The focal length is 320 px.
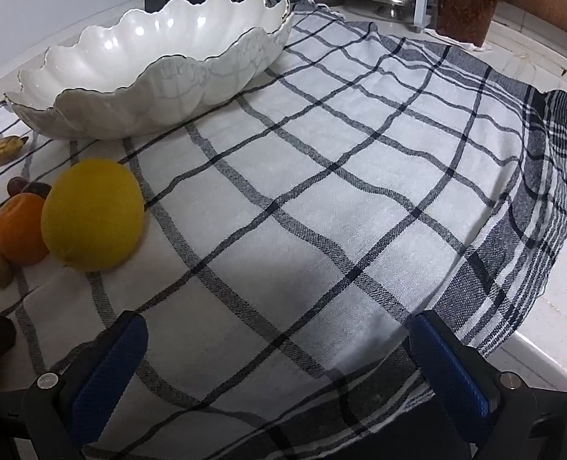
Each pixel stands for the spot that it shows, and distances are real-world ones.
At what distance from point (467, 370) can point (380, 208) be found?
0.119 m

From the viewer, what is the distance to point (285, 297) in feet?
0.486

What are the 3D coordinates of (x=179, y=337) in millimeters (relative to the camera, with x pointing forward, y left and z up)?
(133, 47, -49)

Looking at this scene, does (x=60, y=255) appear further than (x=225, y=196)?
No

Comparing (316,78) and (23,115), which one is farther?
(316,78)

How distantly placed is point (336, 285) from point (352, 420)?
8.2 centimetres

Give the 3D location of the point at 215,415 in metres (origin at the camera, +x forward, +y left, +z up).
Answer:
(0.132, 0.032, -0.090)

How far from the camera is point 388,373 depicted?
147 mm

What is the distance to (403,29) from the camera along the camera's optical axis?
0.424m

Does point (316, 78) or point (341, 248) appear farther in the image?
point (316, 78)

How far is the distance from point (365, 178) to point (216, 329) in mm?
125

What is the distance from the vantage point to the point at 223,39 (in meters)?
0.320

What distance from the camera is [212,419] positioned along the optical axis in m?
0.132

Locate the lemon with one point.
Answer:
[94,214]

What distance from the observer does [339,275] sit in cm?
15.6

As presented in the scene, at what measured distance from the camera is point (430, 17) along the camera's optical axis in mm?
405

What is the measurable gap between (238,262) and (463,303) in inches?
4.56

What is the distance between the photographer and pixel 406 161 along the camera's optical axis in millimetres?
202
